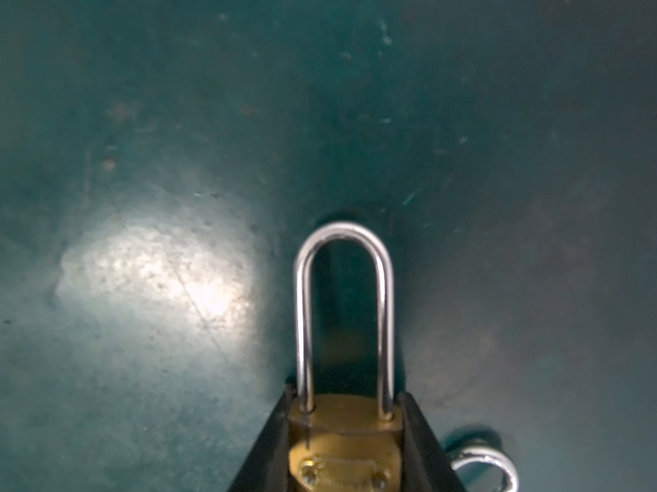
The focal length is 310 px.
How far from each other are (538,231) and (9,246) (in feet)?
0.45

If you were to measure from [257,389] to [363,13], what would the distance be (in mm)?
99

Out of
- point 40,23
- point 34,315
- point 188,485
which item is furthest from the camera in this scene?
point 188,485

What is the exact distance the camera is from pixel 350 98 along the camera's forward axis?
2.75 inches

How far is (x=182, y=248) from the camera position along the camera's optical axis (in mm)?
82

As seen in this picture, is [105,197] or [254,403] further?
[254,403]

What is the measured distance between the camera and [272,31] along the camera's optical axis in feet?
0.22

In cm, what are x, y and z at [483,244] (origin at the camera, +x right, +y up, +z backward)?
(4.2, 0.1, -8.1)

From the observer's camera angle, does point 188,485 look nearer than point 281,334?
No

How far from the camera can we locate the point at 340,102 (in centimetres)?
7.0

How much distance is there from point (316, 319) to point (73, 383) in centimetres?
7.5

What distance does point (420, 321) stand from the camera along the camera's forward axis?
0.293ft

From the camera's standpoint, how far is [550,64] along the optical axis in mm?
67

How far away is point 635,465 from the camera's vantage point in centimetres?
10.9

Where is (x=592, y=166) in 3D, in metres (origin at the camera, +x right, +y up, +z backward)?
(0.067, 0.019, -0.074)

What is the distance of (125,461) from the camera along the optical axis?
0.11 meters

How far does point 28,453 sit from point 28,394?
0.02 metres
